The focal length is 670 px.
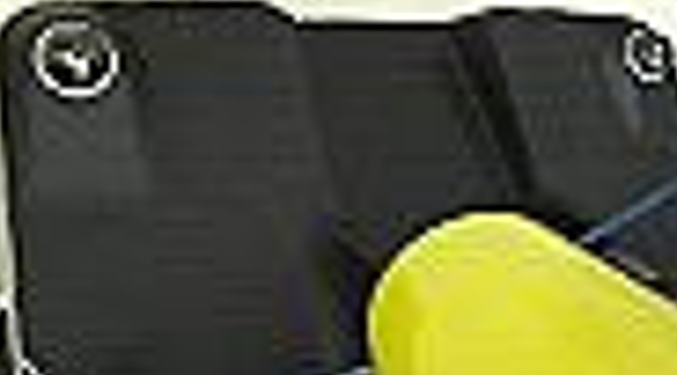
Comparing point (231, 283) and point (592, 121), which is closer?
point (231, 283)

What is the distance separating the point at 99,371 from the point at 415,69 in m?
0.385

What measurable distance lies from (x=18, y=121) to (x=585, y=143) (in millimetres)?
476

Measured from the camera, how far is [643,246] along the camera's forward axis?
24.07 inches

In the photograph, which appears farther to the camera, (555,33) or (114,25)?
(555,33)

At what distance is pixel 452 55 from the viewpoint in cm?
64.5

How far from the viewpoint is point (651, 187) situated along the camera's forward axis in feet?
2.095

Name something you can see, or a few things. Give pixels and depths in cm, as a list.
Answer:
- smooth yellow bowl [570, 363]: 16.9 cm

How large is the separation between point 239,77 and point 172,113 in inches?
2.34

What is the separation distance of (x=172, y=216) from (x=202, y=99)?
3.63 inches

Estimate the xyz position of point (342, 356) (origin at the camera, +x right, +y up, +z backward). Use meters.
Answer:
(0.002, -0.113, -0.441)

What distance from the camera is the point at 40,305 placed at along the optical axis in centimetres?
39.3

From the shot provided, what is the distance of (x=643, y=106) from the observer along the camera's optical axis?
0.673 metres

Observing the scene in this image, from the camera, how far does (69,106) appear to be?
443mm

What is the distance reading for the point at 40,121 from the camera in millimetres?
432

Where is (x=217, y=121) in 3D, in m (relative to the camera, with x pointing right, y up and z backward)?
(-0.088, 0.048, -0.478)

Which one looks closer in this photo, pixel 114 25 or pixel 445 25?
pixel 114 25

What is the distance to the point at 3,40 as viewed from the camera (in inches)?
17.17
